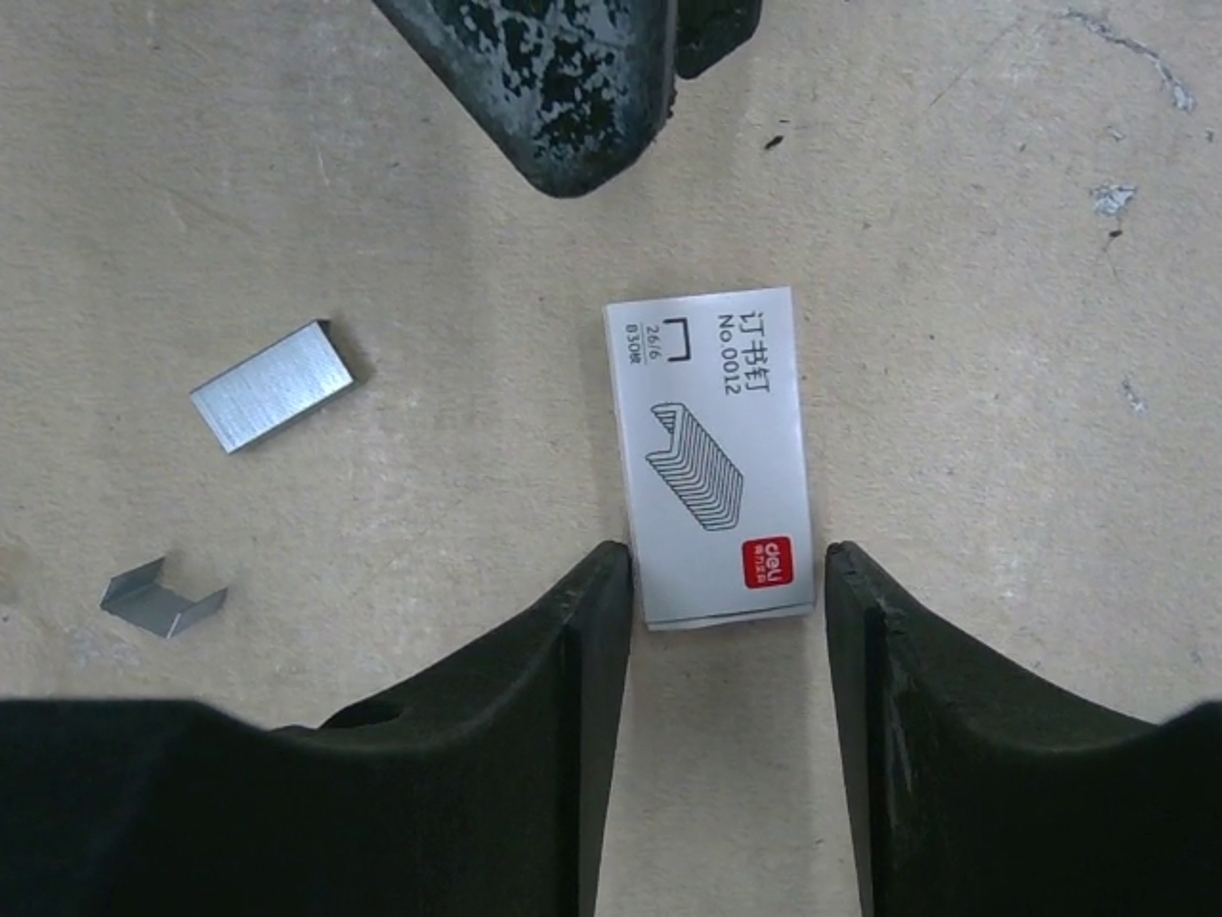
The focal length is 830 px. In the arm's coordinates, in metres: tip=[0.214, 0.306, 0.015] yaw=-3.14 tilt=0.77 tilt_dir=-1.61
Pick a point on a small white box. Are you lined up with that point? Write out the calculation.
Small white box: pixel (701, 348)
Going straight down, the gripper lands at: (728, 556)
Error right in the picture ≈ -0.004 m
Error up in the picture ≈ 0.037 m
Picture right, in the arm's axes = (cos(yaw), sin(yaw)) = (cos(-3.14), sin(-3.14)) = (-1.000, -0.002)
Picture up, in the arm's axes = (-sin(yaw), cos(yaw)) = (0.002, -1.000)
Move = error right × picture right + error up × picture up = -0.004 × (-1.000, -0.002) + 0.037 × (0.002, -1.000) = (0.004, -0.037) m
Goal = tip + move = (0.214, 0.306) + (0.004, -0.037) = (0.218, 0.269) m
Length of the move = √(0.004² + (-0.037)²) = 0.037 m
Lined up (within 0.02 m)? 0.037 ≥ 0.02, so no
